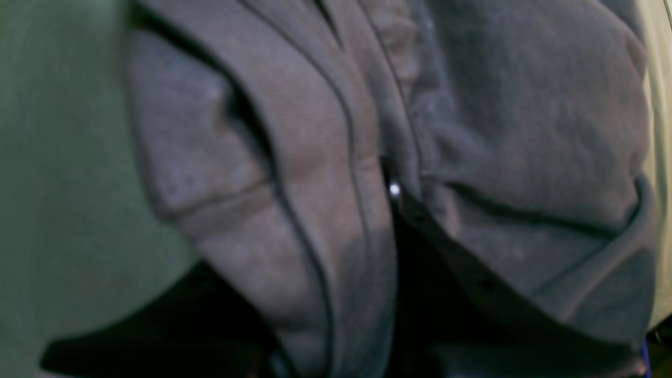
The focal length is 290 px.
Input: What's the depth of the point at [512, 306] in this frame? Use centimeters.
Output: 6 cm
